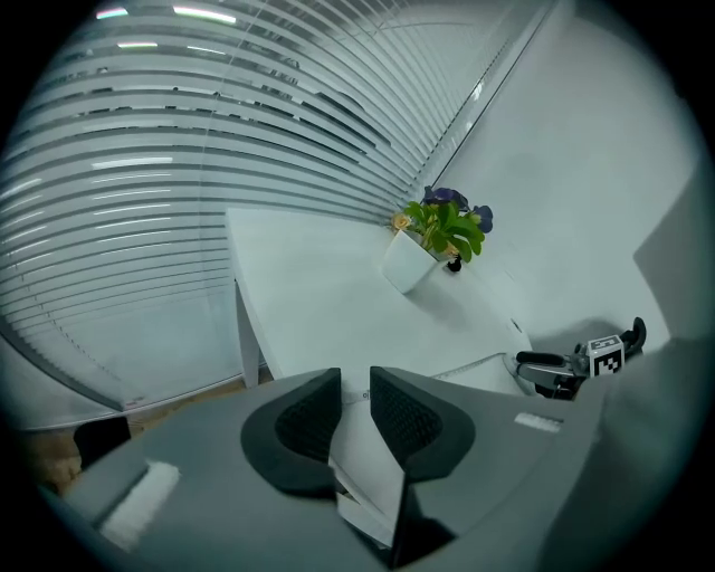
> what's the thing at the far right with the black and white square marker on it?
It looks like a black gripper or similar device with a marker cube attached.
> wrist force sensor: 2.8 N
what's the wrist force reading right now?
2.8 N
> Tell me the distance from the viewpoint to the surface at [348, 203]. Answer in inches. A rough figure will do. Just the number.
14
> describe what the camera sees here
A fisheye view past dark gripper jaws shows a white table with a potted plant in a white pot, a black device with a marker cube on the right, and window blinds behind.
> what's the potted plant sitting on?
a white table
> Looking at this photo, what's the depth of the surface at [341, 320], in inches? A rough figure will do. Just the number.
6
> Distance of the tape at [482, 364] from camera < 4 inches?
no
> Find the depth of the surface at [363, 384]. Answer in inches. A rough figure will do. Just the number.
4
